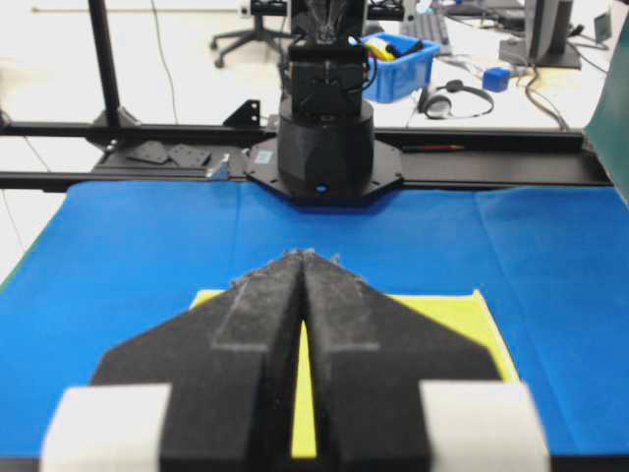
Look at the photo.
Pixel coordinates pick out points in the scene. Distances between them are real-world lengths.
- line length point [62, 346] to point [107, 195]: 28.6 cm
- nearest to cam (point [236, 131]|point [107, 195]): point [107, 195]
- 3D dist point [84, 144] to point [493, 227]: 61.5 cm
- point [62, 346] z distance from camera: 55.6 cm
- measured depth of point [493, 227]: 75.4 cm
